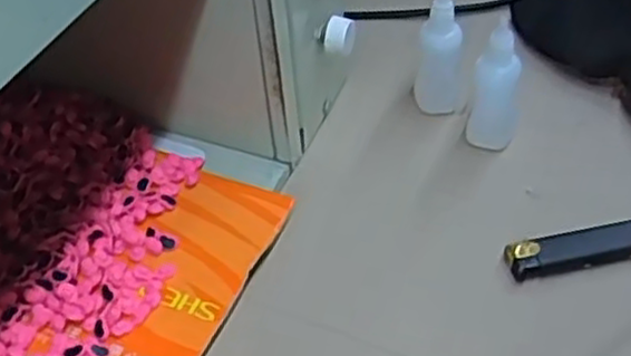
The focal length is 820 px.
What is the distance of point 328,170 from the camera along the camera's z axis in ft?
1.794

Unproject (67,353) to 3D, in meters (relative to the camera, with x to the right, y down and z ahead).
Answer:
(-0.131, 0.093, 0.431)

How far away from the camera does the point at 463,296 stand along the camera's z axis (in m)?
0.474

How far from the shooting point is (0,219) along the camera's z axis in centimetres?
49.5

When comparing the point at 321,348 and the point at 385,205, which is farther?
the point at 385,205

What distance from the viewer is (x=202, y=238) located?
486mm

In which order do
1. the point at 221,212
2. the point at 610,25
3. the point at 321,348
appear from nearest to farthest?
1. the point at 321,348
2. the point at 221,212
3. the point at 610,25

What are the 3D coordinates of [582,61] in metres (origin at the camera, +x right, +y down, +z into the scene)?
(0.197, -0.086, 0.606)

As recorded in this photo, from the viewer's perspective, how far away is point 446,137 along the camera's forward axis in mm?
585

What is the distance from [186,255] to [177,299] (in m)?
0.031

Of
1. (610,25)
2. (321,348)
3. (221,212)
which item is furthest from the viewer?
(610,25)

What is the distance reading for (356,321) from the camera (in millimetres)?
459

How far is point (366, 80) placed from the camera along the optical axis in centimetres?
61.2

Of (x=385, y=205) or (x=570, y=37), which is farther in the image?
(x=570, y=37)

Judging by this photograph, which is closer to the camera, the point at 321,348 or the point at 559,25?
the point at 321,348

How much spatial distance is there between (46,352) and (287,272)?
0.454 ft

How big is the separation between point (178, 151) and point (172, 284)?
118 millimetres

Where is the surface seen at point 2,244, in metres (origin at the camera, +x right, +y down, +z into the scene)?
(-0.186, 0.040, 0.482)

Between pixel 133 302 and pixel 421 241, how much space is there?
0.177 m

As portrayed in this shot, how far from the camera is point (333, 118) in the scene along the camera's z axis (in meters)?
0.586

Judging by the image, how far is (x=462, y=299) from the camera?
47.2 cm

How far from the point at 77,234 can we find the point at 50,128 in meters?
0.095

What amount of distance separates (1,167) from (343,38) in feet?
0.772
